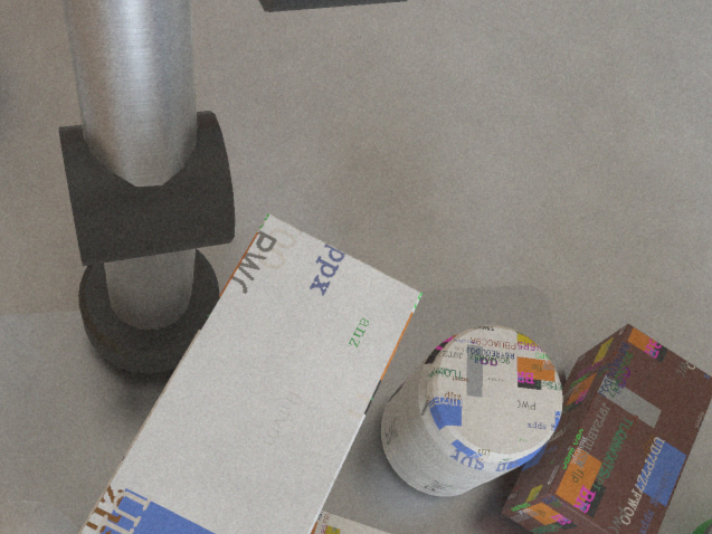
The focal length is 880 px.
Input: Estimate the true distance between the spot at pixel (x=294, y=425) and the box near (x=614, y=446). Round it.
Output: Somewhere around 28 cm.
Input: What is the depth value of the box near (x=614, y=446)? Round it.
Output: Around 49 cm.
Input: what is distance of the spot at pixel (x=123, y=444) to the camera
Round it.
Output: It's 51 cm away.
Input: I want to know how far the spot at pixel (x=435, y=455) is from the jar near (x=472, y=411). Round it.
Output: ~4 cm
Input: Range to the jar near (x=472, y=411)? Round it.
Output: The camera is 44 cm from the jar near (x=472, y=411).
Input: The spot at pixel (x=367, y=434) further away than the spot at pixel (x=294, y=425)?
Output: Yep
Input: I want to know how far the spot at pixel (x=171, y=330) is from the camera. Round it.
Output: About 51 cm from the camera.
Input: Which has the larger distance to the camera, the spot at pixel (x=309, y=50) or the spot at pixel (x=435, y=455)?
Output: The spot at pixel (x=309, y=50).
